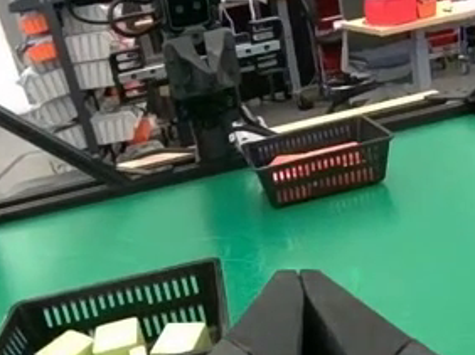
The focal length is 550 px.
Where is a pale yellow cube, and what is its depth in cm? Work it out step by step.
Location: (186, 337)
Endpoints: (156, 342), (207, 333)
Size in pixels = sqrt((207 - 156)^2 + (342 - 333)^2) = 52 px
Actual size ≈ 3.2 cm
Depth = focal length * actual size / size in pixels = 550 * 3.2 / 52 = 33.8 cm
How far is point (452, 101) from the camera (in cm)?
76.4
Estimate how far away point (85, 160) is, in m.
0.721
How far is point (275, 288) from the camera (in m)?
0.096
